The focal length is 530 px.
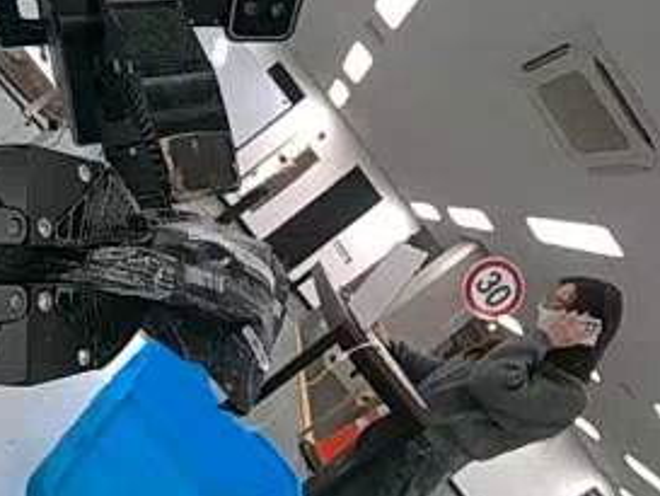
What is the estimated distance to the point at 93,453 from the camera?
438 millimetres

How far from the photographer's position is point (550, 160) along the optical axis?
379.9cm

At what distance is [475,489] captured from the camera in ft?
25.226

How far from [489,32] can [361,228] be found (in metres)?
4.016

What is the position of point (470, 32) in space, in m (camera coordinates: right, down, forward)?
(0.928, -1.429, 3.542)

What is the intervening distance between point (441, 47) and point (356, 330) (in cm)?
327.1

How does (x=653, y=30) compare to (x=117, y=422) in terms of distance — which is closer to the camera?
(x=117, y=422)

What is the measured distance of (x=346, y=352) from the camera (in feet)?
4.118

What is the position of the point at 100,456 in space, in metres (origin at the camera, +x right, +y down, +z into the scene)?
(-0.201, 0.182, 0.446)

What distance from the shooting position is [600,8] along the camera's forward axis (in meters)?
2.505

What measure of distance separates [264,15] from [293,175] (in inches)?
271.17

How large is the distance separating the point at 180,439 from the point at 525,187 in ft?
14.104

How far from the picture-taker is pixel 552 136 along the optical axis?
3.556m

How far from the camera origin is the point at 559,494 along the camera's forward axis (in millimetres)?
7711

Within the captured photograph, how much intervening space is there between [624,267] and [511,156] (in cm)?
118.9

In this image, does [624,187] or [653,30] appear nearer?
[653,30]

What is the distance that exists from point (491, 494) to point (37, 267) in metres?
8.762

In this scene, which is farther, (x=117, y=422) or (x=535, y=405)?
(x=535, y=405)

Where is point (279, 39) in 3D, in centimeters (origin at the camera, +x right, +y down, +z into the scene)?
(-3.3, -13.6, 34.6)

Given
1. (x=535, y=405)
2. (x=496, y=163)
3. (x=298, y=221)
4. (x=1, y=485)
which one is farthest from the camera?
(x=298, y=221)

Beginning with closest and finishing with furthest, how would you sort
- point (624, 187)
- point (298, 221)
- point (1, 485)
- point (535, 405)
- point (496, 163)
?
point (1, 485), point (535, 405), point (624, 187), point (496, 163), point (298, 221)

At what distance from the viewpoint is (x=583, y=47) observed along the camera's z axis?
275.8cm

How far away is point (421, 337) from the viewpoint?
621.4 cm
